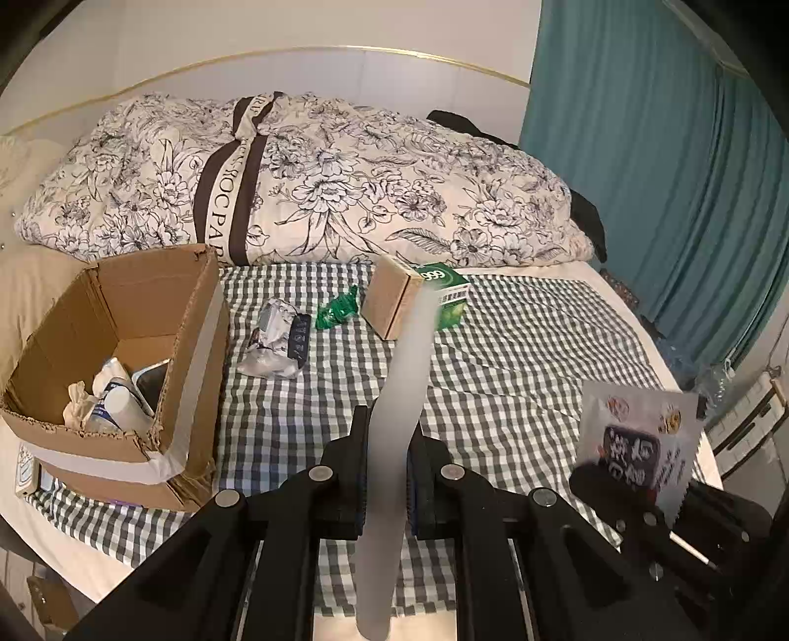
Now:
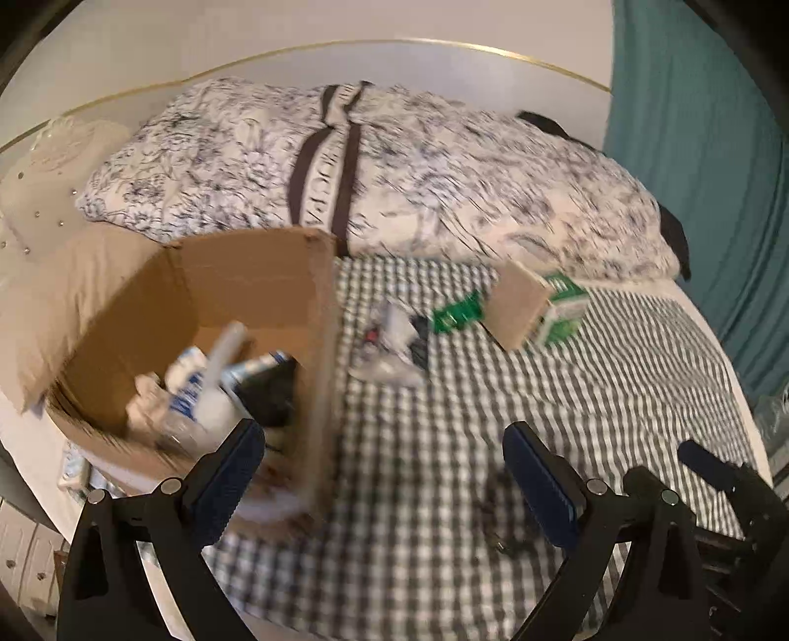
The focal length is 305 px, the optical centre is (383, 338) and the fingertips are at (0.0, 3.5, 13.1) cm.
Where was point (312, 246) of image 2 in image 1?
[199, 260]
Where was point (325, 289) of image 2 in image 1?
[200, 296]
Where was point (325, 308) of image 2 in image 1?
[200, 312]
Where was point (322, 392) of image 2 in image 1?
[194, 380]
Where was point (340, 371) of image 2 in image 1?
[231, 368]
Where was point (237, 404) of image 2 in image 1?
[141, 401]
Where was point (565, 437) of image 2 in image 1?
[439, 417]
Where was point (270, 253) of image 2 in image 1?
[166, 268]
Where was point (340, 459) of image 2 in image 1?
[228, 443]
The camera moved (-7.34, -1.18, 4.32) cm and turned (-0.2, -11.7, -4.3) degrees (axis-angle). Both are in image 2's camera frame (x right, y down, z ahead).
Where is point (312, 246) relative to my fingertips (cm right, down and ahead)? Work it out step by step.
Same point in image 1: (199, 260)
Lens distortion: too large to triangulate
Depth by eye ≈ 32.0 cm
Right of the camera ≈ -7.9 cm
Down from the camera ≈ -10.2 cm
Offset = (right, down, depth) − fingertips = (-7.9, -10.2, 32.0) − (0.0, 3.5, 13.1) = (-7.9, -13.7, 18.9) cm
Between the fingers? no
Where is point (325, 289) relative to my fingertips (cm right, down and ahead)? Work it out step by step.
Same point in image 1: (200, 296)
Lens distortion: too large to triangulate
Depth by eye ≈ 23.9 cm
Right of the camera ≈ -4.7 cm
Down from the camera ≈ -3.9 cm
Offset = (right, down, depth) − fingertips = (-4.7, -3.9, 23.9) − (0.0, 3.5, 13.1) = (-4.7, -7.4, 10.8) cm
Between the fingers? no
